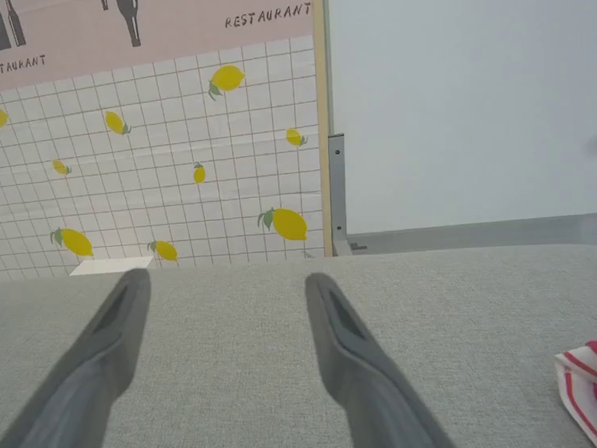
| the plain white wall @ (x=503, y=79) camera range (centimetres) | 107.9 |
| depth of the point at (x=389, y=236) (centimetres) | 123.3 |
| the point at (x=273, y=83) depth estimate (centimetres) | 87.8 |
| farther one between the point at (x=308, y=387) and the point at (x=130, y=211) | point at (x=130, y=211) |
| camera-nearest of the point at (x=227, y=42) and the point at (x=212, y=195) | point at (x=227, y=42) |
